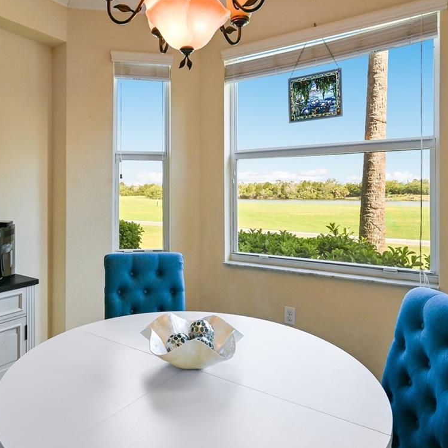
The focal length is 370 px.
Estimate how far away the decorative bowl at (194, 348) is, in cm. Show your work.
Opposite edges: (141, 333), (241, 338)
Physical span ≈ 34.3 cm
Apparent span = √((241 - 141)² + (338 - 333)²) = 100 px
Distance = focal length × physical span / apparent span = 370 × 34.3 / 100 = 126.9 cm
